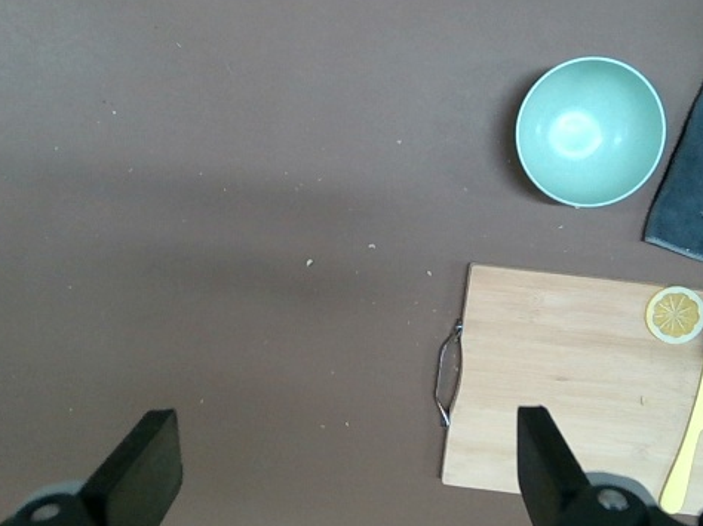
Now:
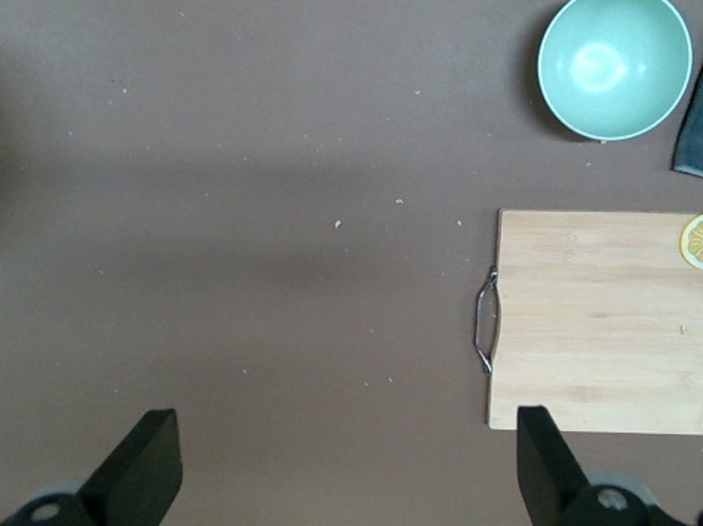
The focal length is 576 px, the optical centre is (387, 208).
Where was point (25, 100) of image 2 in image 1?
[17, 112]
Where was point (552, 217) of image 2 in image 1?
[520, 276]
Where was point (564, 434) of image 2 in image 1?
[517, 497]
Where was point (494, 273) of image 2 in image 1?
[459, 326]
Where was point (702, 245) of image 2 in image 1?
[666, 317]
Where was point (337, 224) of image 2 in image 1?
[308, 262]
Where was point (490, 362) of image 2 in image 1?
[448, 415]
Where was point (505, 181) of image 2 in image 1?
[477, 236]
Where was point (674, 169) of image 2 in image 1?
[644, 240]
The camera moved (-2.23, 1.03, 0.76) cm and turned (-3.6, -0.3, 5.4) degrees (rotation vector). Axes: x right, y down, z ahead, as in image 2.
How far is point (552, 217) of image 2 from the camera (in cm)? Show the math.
In image 1: (520, 276)
Lens distortion: small
Corrected for the turn = (520, 276) rotated by (3.6, 0.3, -5.4) degrees = (527, 227)
Shift in x = 527 − 552 = -25 px
Pixels from centre = 527 − 387 = 140 px
Depth = (focal length × move right − pixels from centre × move ahead) ÷ shift = (576 × (-2.23) − 140 × 0.76) ÷ (-25) = (-1284.48 − 106.4) ÷ (-25) = -1390.88 ÷ (-25) = 55.6 cm
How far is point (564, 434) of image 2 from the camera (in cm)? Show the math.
In image 1: (517, 497)
Lens distortion: small
Corrected for the turn = (517, 497) rotated by (3.6, 0.3, -5.4) degrees = (541, 440)
Shift in x = 541 − 564 = -23 px
Pixels from centre = 541 − 387 = 154 px
Depth = (focal length × move right − pixels from centre × move ahead) ÷ shift = (576 × (-2.23) − 154 × 0.76) ÷ (-23) = (-1284.48 − 117.04) ÷ (-23) = -1401.52 ÷ (-23) = 60.9 cm
